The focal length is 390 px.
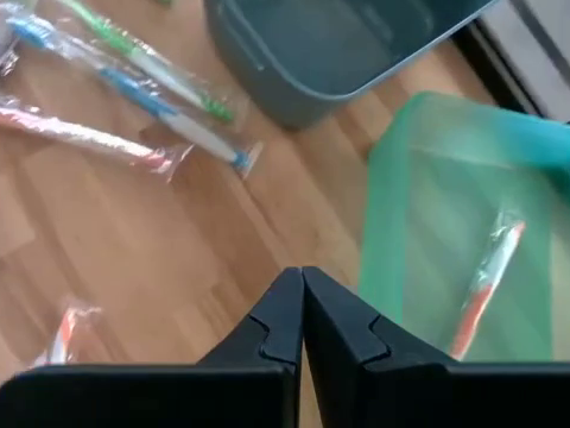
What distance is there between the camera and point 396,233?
239 mm

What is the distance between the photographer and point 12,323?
8.81 inches

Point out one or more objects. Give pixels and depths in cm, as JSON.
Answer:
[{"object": "teal bin", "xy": [453, 201], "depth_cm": 31.0}]

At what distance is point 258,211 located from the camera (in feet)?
0.898

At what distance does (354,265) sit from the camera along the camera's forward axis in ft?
0.930

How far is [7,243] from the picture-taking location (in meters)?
0.232

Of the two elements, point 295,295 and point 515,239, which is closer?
point 295,295

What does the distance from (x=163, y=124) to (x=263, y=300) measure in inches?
8.52

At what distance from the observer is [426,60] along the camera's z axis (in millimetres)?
335

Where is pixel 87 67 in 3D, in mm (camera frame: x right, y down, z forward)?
(-135, -100, 258)

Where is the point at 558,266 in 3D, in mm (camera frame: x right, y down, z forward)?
(219, 42, 317)

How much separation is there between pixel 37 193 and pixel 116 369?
253mm

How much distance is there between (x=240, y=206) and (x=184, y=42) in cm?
13.0

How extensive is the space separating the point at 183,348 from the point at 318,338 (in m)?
0.186

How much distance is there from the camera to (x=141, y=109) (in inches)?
10.38

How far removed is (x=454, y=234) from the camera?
0.997 ft

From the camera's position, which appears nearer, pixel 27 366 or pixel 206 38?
pixel 27 366

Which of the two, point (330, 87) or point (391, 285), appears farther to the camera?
point (330, 87)
